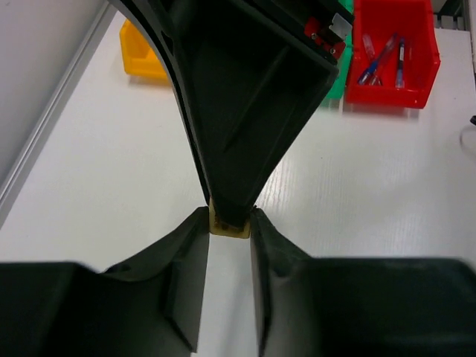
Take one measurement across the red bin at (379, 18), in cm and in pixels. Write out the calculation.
Actual span ≈ 12.2 cm
Edge pixels: (353, 48), (438, 55)
Apparent span = √((438 - 353)² + (55 - 48)²) = 85 px
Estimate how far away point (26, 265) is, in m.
0.034
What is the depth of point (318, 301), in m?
0.034
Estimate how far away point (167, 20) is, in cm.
10.0
